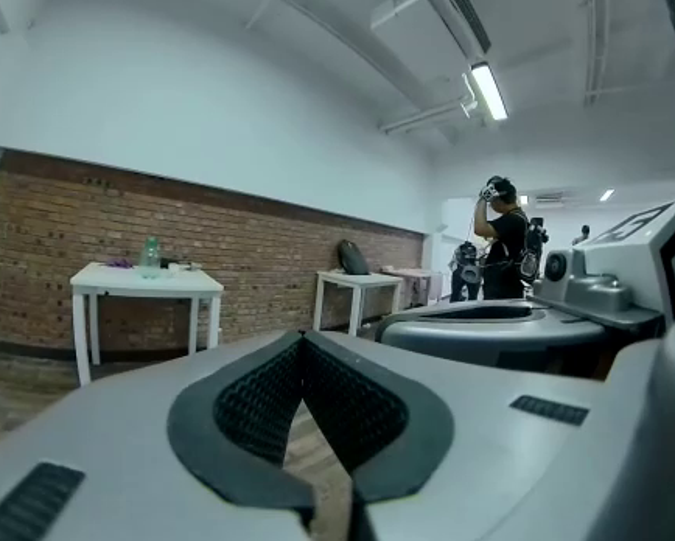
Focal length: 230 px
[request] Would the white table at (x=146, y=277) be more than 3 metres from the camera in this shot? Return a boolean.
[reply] False
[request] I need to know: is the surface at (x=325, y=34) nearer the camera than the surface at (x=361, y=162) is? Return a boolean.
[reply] True
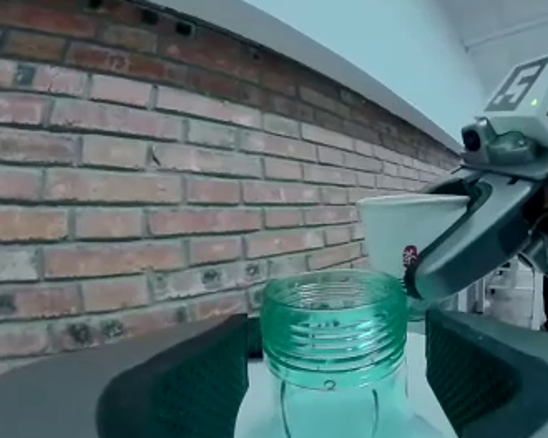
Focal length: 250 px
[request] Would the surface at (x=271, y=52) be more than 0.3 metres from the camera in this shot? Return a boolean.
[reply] True
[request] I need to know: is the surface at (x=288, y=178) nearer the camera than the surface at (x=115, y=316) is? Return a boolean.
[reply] False
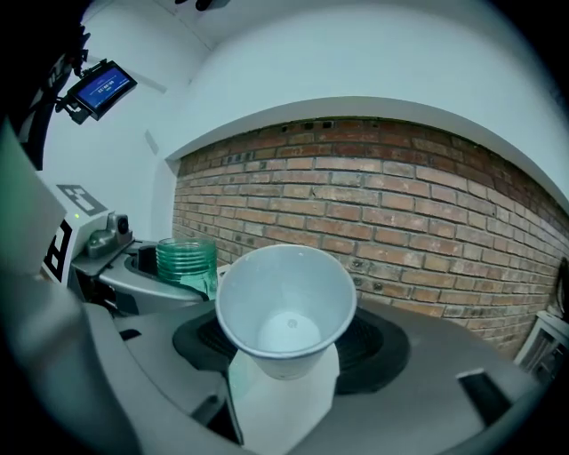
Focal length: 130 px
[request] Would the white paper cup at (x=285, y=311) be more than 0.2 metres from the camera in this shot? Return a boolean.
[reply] False
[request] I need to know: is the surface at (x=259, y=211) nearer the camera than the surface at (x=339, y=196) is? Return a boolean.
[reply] False
